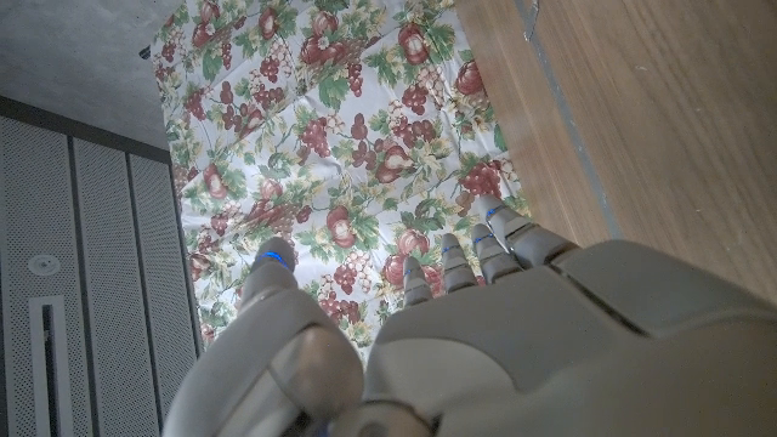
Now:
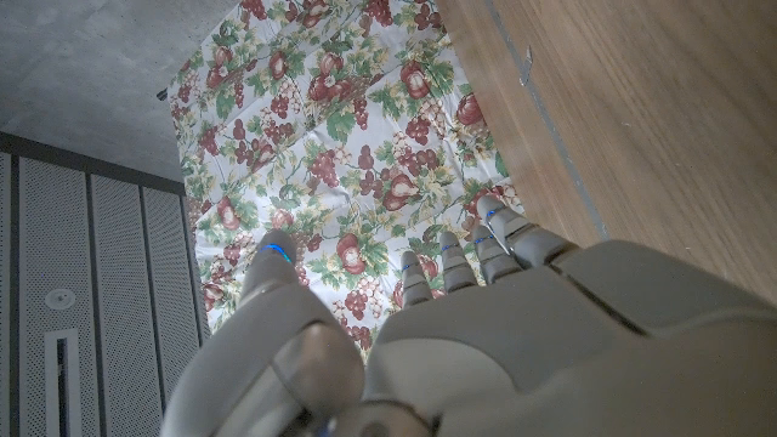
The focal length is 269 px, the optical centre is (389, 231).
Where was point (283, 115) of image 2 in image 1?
[273, 79]
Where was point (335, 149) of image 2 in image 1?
[327, 117]
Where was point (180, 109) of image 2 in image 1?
[164, 69]
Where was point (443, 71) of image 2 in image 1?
[444, 34]
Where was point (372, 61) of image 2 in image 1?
[368, 22]
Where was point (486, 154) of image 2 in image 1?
[484, 127]
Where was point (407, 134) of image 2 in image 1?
[403, 102]
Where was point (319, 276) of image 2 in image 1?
[308, 248]
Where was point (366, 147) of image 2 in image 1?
[359, 116]
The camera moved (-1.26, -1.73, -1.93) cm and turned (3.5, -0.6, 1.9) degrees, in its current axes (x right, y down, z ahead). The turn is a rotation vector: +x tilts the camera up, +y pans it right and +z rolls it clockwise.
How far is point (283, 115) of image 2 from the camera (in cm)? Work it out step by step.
In image 1: (273, 79)
Lens distortion: small, but non-square pixels can throw off triangulation
Depth ≈ 76.7 cm
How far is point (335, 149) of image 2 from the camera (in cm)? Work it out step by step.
In image 1: (327, 117)
Lens distortion: small, but non-square pixels can throw off triangulation
Depth ≈ 69.5 cm
